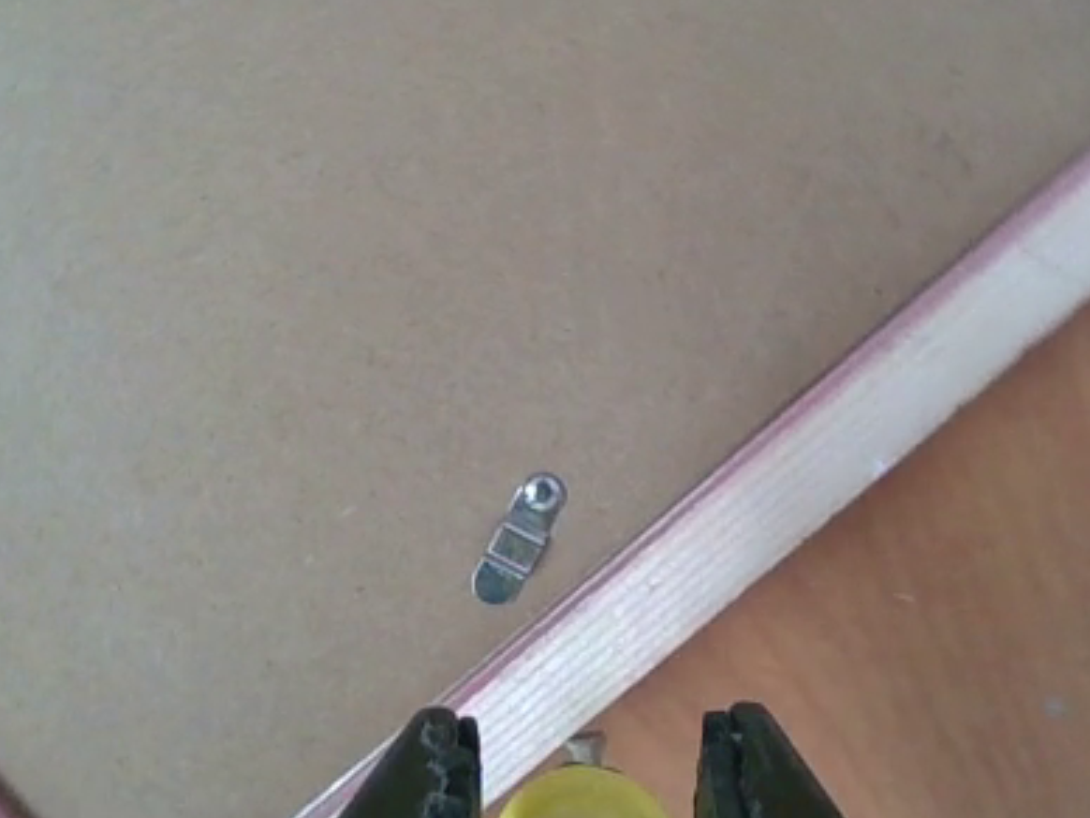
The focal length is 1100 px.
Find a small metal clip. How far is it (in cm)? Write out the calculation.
Position in the image: (515, 552)
Edge pixels: (488, 603), (552, 475)
Size in pixels = √((552 - 488)² + (603 - 475)²) = 143 px
True size ≈ 2.4 cm
Distance = focal length × true size / size in pixels = 1100 × 2.4 / 143 = 18.5 cm
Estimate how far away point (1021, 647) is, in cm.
19.1
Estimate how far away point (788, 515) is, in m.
0.188
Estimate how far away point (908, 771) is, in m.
0.193
